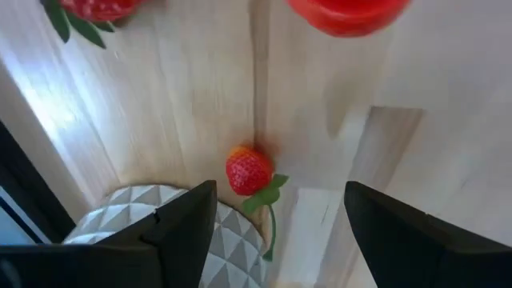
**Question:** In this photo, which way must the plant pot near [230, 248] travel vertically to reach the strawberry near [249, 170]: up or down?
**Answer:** up

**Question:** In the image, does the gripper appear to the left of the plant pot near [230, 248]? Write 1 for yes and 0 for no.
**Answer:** 0

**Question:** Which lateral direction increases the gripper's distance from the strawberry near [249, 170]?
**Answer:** right

